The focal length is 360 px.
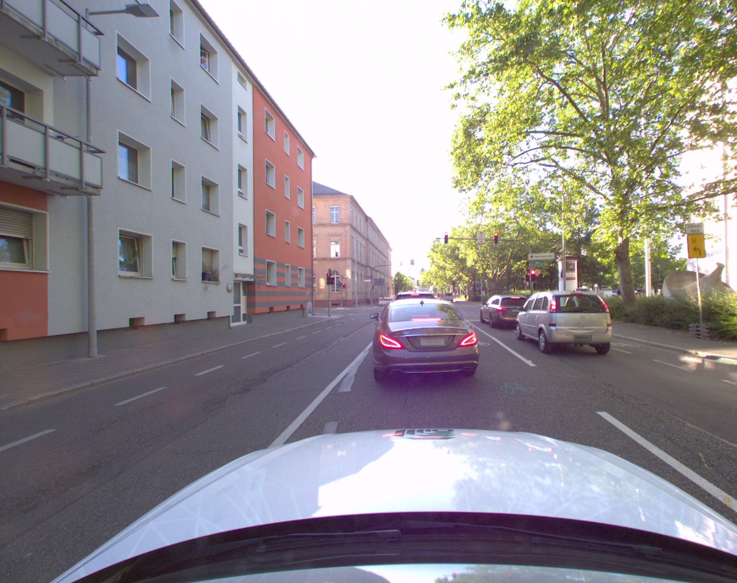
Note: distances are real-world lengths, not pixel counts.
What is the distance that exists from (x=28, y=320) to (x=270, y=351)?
16.4 feet

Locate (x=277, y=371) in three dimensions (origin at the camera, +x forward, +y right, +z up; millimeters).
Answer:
(8092, -1861, -1667)

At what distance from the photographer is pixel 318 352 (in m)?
10.2

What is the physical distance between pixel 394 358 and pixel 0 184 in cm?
881

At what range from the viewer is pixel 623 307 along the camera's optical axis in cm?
1499

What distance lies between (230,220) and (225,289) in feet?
10.1

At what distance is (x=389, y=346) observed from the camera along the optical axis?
580 cm

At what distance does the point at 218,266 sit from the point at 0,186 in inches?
311

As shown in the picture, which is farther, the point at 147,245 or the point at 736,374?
the point at 147,245

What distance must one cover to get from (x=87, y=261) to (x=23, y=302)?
1.78 meters

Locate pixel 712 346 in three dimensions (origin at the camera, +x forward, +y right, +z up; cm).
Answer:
(823, 891, -141)

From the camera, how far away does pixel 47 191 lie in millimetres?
9163

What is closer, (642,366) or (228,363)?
(642,366)

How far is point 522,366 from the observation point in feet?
23.2

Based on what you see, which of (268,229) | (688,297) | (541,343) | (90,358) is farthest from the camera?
(268,229)

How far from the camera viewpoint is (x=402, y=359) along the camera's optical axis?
5.74m

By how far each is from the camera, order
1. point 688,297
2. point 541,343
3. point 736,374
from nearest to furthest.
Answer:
1. point 736,374
2. point 541,343
3. point 688,297

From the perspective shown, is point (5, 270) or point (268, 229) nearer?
point (5, 270)

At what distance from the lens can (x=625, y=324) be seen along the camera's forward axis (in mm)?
14222

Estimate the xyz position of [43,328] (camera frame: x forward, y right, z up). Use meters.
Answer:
(9.26, -7.14, -0.82)

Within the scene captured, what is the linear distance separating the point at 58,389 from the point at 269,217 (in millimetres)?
15896

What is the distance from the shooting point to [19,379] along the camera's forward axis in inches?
314

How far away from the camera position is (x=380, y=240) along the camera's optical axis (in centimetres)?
7325
